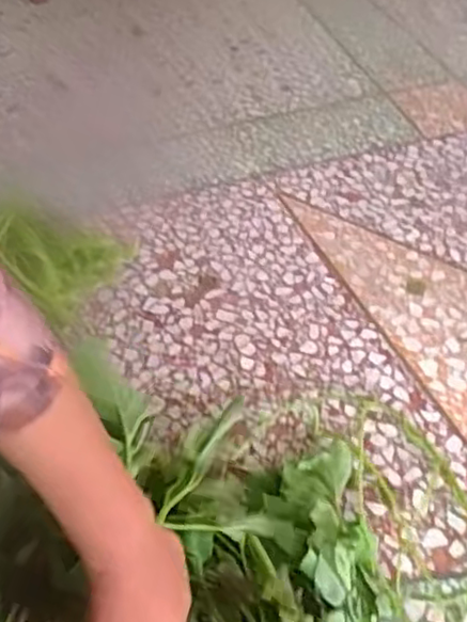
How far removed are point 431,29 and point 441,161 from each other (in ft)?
1.538

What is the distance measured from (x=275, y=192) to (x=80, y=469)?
2.339ft

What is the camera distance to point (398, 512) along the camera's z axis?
2.483ft

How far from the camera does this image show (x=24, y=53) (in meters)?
1.327

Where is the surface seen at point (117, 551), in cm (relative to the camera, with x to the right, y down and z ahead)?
(-7.7, 15.1, 45.3)

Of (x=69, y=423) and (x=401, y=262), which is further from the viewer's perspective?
(x=401, y=262)

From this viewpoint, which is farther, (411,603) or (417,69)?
(417,69)

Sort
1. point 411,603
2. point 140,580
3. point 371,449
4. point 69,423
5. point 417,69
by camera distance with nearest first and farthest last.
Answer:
point 69,423
point 140,580
point 411,603
point 371,449
point 417,69

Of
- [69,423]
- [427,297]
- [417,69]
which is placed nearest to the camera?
[69,423]

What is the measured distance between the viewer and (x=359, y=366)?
864 mm

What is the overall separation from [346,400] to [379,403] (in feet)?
0.121

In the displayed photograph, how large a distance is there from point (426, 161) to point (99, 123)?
0.582 m

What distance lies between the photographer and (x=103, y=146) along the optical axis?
1.153m

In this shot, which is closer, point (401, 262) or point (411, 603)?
point (411, 603)

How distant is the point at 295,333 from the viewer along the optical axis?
892mm

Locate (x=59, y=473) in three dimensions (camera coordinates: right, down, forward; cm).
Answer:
(-10.8, 9.8, 42.3)

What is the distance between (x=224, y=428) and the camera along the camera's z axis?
80.8 cm

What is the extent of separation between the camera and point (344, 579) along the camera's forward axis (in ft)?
2.127

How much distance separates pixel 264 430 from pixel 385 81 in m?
0.774

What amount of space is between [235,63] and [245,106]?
168 millimetres

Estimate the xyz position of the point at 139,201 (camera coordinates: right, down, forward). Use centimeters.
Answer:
(-15.1, -17.7, 104.5)

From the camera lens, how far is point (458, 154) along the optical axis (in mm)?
1108

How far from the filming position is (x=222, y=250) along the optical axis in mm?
981
